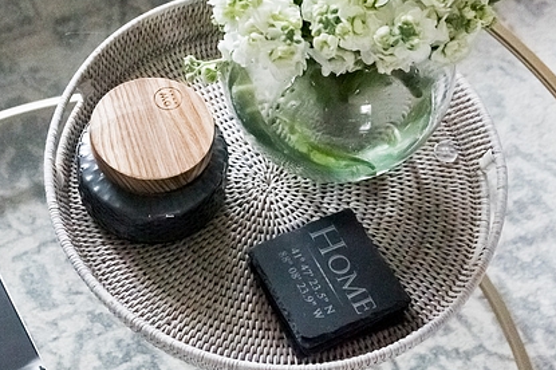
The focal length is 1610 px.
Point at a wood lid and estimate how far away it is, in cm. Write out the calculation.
Pixel: (152, 134)
Edges: (90, 133), (212, 136)
Apparent size = √((212 − 90)² + (136 − 133)²) = 122 px
Real size ≈ 9.3 cm
Depth = focal length × real size / apparent size = 1610 × 9.3 / 122 = 122.7 cm
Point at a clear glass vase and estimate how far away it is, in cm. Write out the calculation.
Pixel: (343, 117)
Edges: (241, 125), (445, 109)
Apparent size = √((445 − 241)² + (125 − 109)²) = 205 px
Real size ≈ 15.1 cm
Depth = focal length × real size / apparent size = 1610 × 15.1 / 205 = 118.6 cm
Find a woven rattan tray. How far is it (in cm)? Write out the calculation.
Pixel: (265, 205)
Edges: (44, 177), (491, 254)
Apparent size = √((491 − 44)² + (254 − 177)²) = 454 px
Real size ≈ 35.6 cm
Depth = focal length × real size / apparent size = 1610 × 35.6 / 454 = 126.2 cm
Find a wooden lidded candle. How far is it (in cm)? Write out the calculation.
Pixel: (152, 161)
Edges: (150, 78), (154, 243)
Apparent size = √((154 − 150)² + (243 − 78)²) = 165 px
Real size ≈ 12.7 cm
Depth = focal length × real size / apparent size = 1610 × 12.7 / 165 = 123.9 cm
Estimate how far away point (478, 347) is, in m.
1.474
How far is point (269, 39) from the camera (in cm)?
102.4
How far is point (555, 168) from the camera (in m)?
1.616
